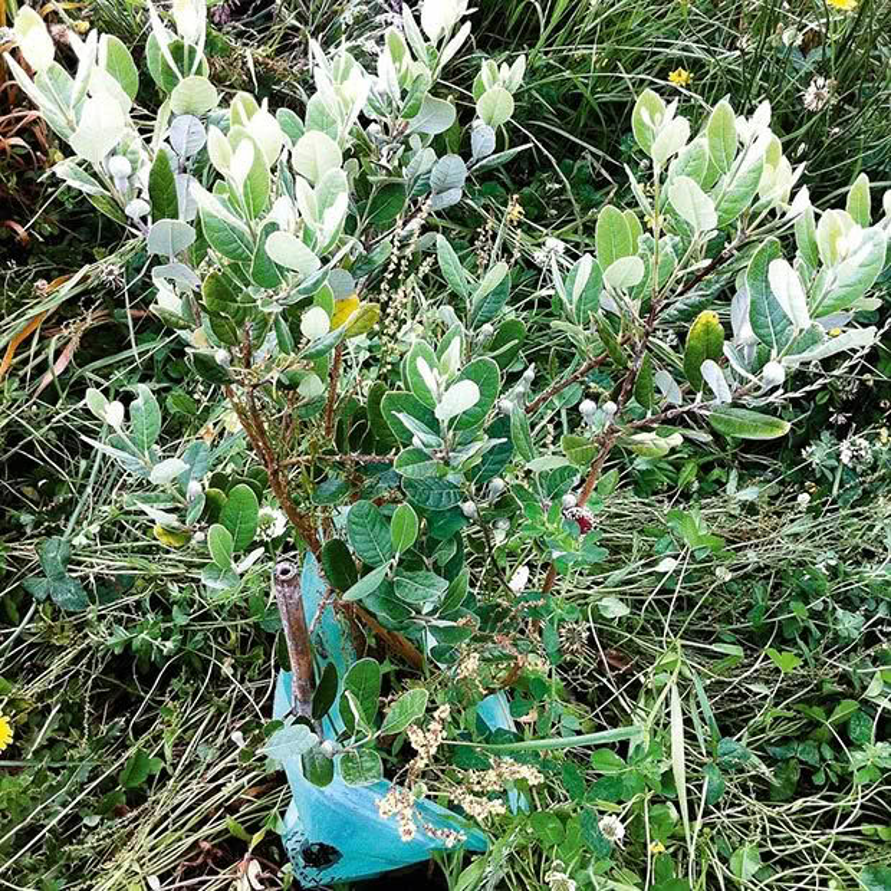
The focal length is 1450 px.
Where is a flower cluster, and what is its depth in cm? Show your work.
Location: (502, 776)
Edge pixels: (463, 781), (541, 772)
Size in the image = √((541 - 463)² + (781 - 772)²) = 79 px
Physical size ≈ 4.8 cm
Distance from the camera = focal length × physical size / size in the image = 1450 × 4.8 / 79 = 88.1 cm
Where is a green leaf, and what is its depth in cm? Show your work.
Location: (765, 299)
Edge pixels: (765, 240), (773, 351)
Size in the image = √((773 - 765)² + (351 - 240)²) = 111 px
Physical size ≈ 5.8 cm
Distance from the camera = focal length × physical size / size in the image = 1450 × 5.8 / 111 = 75.8 cm
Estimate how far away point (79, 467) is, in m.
1.342
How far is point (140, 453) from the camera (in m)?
0.825
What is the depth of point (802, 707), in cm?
117.6
